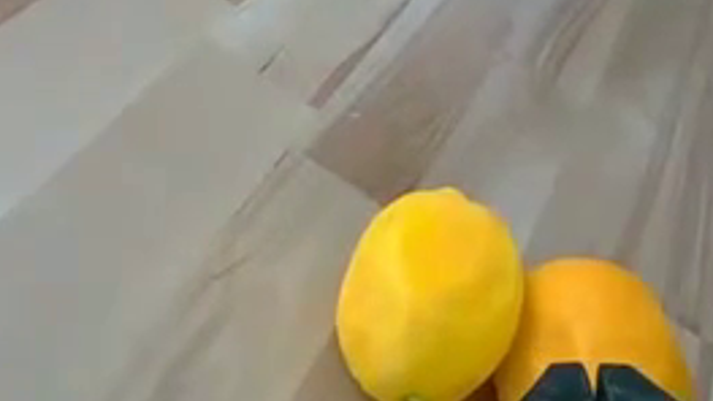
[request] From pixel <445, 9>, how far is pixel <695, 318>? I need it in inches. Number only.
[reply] 6.6
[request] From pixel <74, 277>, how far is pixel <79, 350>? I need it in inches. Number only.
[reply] 0.9
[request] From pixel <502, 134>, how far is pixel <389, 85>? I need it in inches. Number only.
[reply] 1.9
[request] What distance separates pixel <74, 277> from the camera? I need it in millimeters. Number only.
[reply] 249
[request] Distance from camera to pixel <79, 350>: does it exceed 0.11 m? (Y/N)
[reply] Y
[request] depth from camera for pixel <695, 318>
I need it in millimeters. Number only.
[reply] 324
